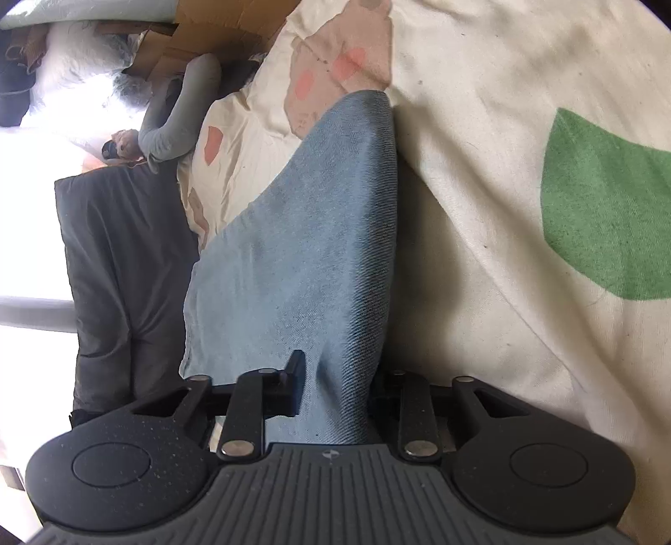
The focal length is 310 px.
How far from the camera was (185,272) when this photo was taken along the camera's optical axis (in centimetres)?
68.6

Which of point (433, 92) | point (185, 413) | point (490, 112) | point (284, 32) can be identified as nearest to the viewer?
point (185, 413)

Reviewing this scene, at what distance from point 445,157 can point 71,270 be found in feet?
2.949

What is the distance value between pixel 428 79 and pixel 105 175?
808 mm

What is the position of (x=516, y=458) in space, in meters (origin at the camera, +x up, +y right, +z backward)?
(-0.034, 0.036, -0.046)

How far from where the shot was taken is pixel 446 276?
106 mm

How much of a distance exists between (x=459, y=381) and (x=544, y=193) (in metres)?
0.062

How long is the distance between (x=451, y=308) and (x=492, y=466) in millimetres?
64

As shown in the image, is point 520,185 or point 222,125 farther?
point 222,125

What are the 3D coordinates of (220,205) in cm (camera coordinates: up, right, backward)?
(13.2, -18.6, -49.0)

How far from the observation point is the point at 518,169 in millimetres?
83

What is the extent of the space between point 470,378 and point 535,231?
0.161 ft

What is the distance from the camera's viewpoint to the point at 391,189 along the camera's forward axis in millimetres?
108

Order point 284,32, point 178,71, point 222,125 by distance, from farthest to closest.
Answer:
point 178,71 > point 222,125 > point 284,32

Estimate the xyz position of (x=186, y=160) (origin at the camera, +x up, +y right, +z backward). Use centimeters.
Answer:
(27.5, -32.4, -60.5)

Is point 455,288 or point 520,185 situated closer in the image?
point 520,185

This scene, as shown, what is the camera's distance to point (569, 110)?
2.49 inches

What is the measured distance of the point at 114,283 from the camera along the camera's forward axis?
0.624 m

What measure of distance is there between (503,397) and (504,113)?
9.2 centimetres

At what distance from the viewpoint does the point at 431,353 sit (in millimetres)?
109

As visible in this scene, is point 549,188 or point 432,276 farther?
point 432,276

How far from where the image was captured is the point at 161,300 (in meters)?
0.668

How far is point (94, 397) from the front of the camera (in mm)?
625
